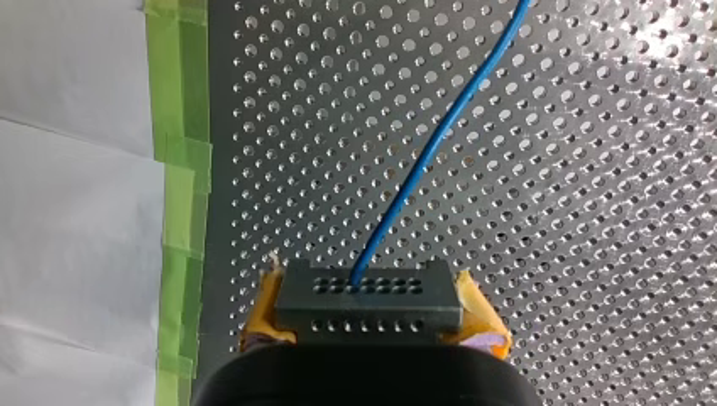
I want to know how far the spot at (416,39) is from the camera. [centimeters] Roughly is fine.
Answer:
About 37 centimeters from the camera.
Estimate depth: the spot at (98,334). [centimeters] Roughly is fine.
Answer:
Close to 54 centimeters.
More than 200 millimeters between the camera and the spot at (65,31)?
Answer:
Yes.
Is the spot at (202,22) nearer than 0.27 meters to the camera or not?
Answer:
No.
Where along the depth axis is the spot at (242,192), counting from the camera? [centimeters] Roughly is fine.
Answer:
Close to 44 centimeters.
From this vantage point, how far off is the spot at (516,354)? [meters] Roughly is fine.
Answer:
0.47 meters, roughly.
